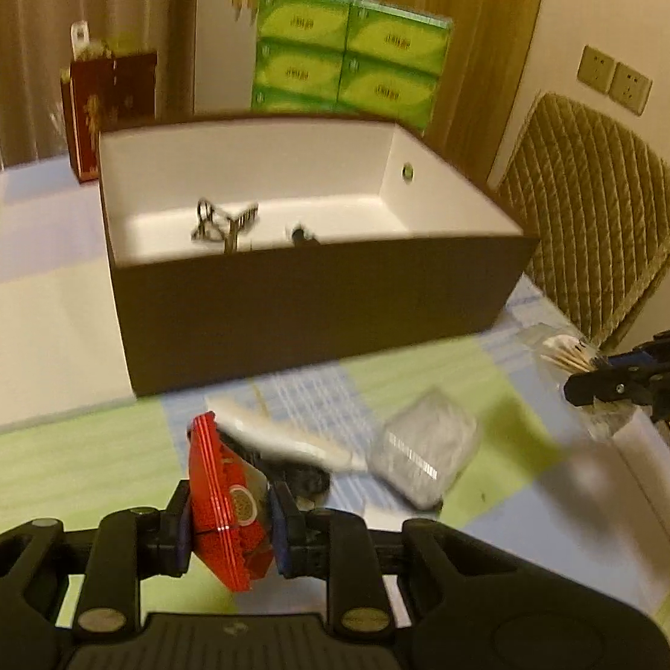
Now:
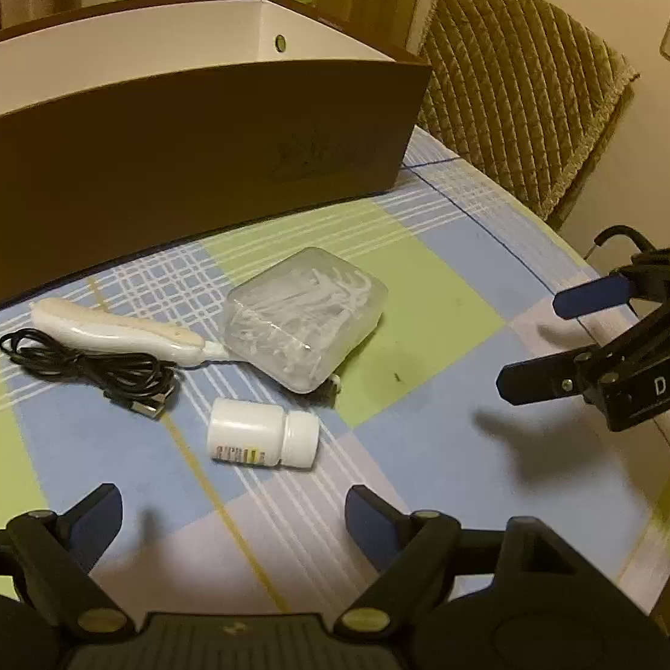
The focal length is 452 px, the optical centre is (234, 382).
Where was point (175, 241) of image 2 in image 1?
[323, 361]
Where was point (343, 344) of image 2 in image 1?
[455, 472]
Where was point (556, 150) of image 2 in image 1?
[621, 276]
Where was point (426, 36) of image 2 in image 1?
[517, 151]
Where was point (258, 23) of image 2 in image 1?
[388, 147]
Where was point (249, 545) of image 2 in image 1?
hidden
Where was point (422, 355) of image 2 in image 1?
[502, 480]
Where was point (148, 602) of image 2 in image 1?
hidden
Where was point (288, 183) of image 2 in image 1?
[417, 324]
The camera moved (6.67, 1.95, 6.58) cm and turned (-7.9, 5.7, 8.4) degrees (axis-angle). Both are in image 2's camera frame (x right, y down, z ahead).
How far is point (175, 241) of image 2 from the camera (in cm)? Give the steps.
Match in image 1: (323, 361)
Lens distortion: small
With the camera's turn undone = (323, 361) rotated by (7.9, -5.7, -8.4) degrees = (270, 289)
Parallax in x = 270 - 175 = 95 px
Pixels from centre = 270 - 234 = 36 px
Depth = (focal length * move right - pixels from centre * move ahead) / parallax = (452 * 6.67 - 36 * 6.58) / 95 = (3014.84 - 236.88) / 95 = 2777.96 / 95 = 29.2 cm
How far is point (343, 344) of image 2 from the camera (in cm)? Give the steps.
Match in image 1: (455, 472)
Lens distortion: too large to triangulate
Depth ~ 21.2 cm
